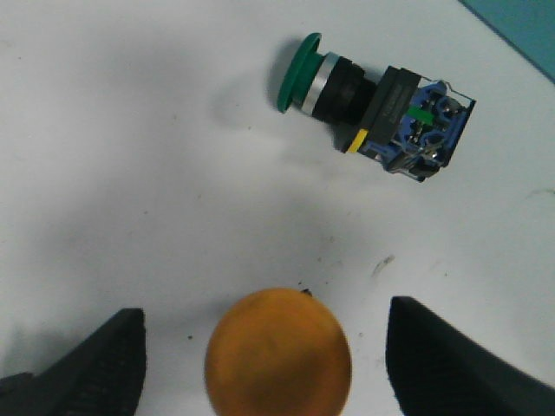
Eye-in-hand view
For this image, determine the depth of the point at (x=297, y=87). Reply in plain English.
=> The depth is 0.184 m.
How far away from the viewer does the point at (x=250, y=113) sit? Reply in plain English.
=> Close to 0.216 m.
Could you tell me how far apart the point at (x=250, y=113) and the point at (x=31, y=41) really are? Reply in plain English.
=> My estimate is 0.116 m.
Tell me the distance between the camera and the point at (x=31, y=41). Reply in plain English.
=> Looks like 0.219 m.
